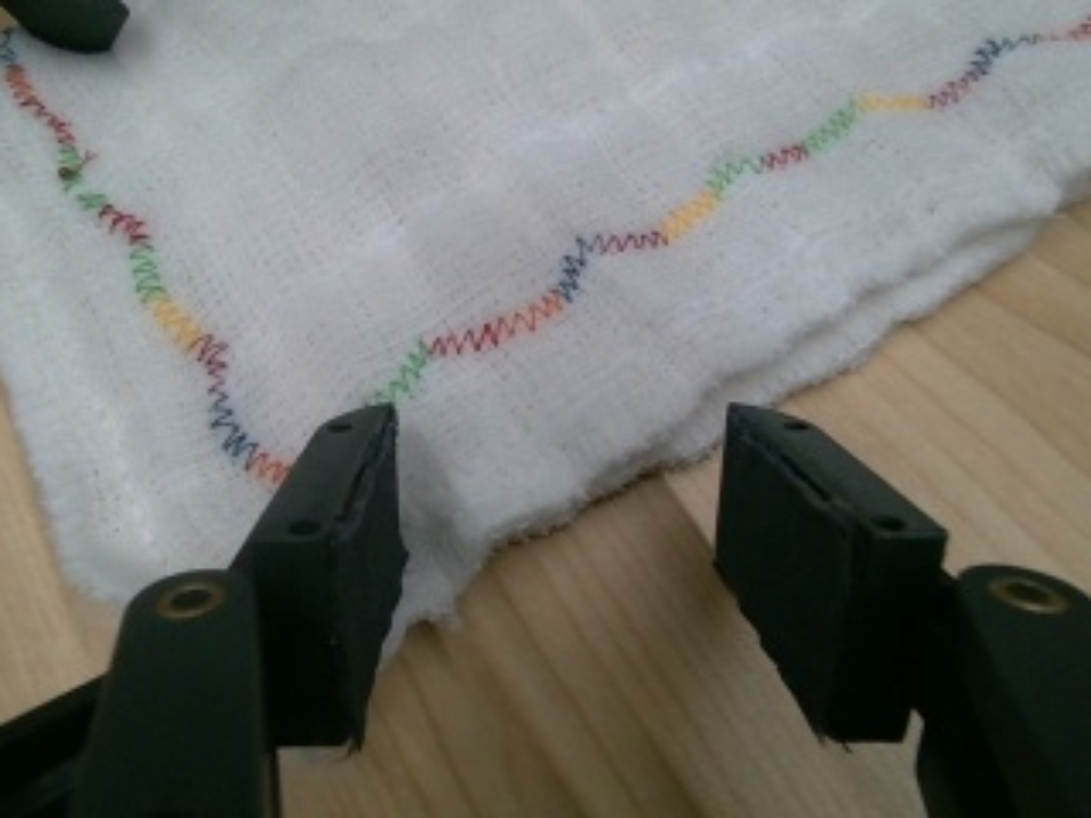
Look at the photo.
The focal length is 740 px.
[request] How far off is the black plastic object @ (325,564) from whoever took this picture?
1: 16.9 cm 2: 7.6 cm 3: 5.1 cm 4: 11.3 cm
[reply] 2: 7.6 cm
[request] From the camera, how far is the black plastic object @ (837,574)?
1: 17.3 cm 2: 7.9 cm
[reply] 2: 7.9 cm
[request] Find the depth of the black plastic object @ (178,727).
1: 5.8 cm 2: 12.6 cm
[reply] 1: 5.8 cm
